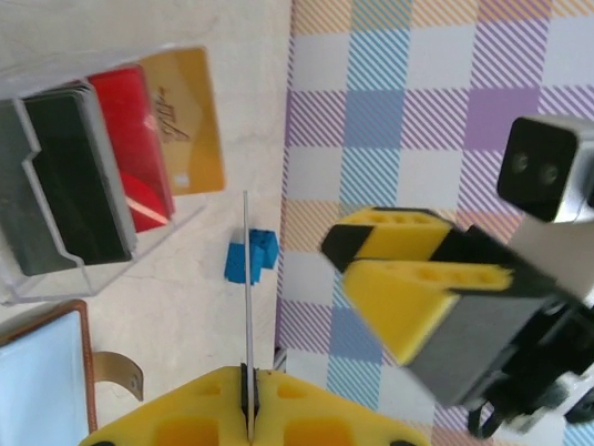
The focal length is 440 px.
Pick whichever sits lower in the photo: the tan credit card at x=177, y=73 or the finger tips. the finger tips
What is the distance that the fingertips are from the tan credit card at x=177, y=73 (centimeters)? 19.1cm
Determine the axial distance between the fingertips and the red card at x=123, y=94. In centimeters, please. 15.1cm
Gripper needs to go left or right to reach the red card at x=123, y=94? left
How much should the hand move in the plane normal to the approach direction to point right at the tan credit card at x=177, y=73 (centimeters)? 3.9cm to the left, 4.5cm up
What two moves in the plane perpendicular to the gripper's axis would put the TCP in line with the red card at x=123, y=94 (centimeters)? 6.1cm to the left, 3.9cm up
